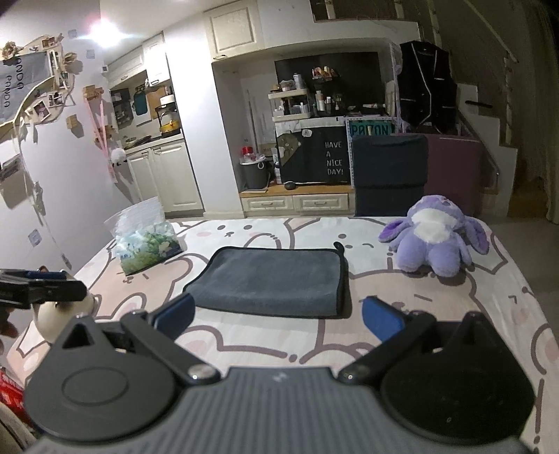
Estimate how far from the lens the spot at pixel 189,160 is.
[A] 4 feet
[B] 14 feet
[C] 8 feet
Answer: [C]
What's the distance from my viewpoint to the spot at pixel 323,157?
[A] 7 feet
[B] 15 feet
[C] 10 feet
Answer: [A]
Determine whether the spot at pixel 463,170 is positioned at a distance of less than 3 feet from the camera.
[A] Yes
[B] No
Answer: [B]
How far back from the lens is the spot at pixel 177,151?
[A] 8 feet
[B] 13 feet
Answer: [A]
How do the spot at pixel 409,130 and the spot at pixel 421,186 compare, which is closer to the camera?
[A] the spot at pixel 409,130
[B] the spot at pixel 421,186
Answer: [B]
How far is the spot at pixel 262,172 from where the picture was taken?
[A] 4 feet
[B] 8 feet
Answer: [B]
